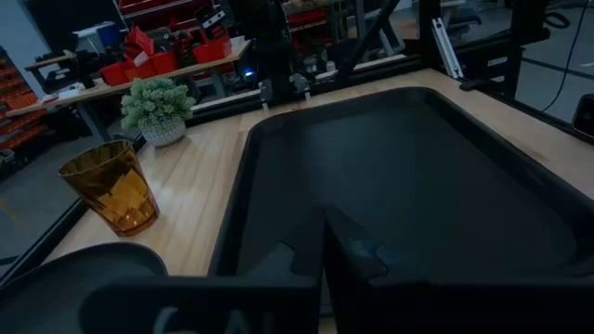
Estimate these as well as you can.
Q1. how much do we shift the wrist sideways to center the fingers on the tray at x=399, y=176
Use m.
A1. 0.117 right

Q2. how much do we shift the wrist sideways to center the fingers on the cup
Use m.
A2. 0.245 left

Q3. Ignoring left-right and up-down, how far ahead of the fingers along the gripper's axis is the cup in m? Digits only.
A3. 0.247

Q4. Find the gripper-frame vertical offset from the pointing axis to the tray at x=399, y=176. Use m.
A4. 0.084 down

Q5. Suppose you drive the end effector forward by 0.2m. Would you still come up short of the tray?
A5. yep

